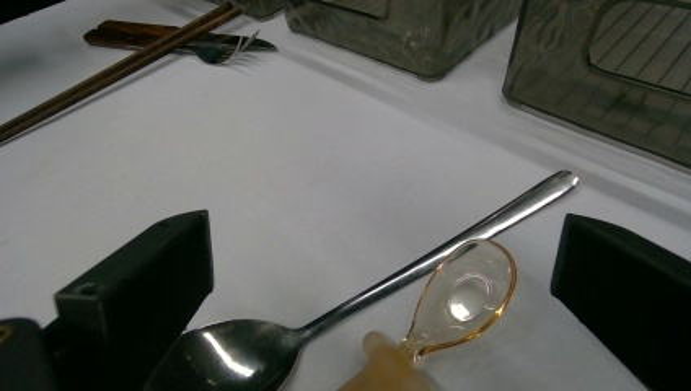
Q: Can I get the width of the amber spoon located at (457, 300), in mm? Leave out the unit.
A: 25
Q: Estimate the distance from the camera to the steel spoon located at (359, 303). Report lengths in mm. Leave out the unit.
A: 136
Q: Camera-to-amber spoon located at (457, 300) range, in mm? Leave out the unit.
A: 129
